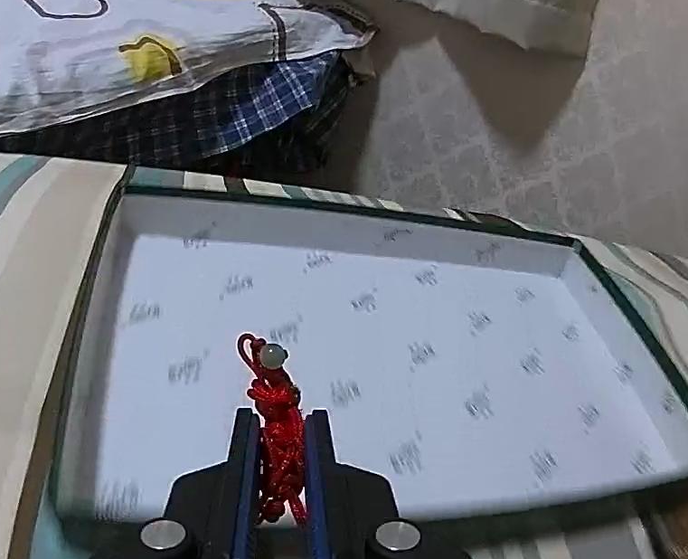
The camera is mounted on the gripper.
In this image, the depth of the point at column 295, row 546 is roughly 0.194 metres.
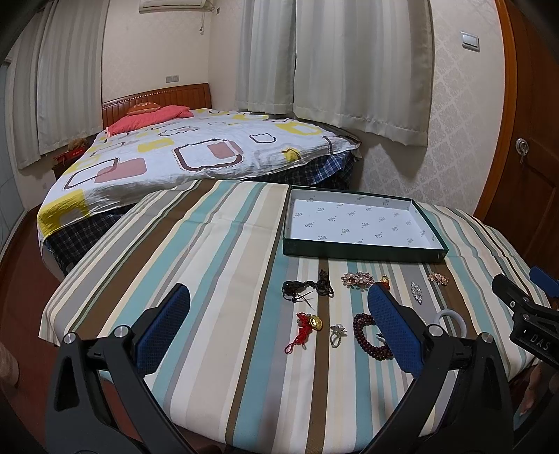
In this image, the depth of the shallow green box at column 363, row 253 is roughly 0.344 metres.
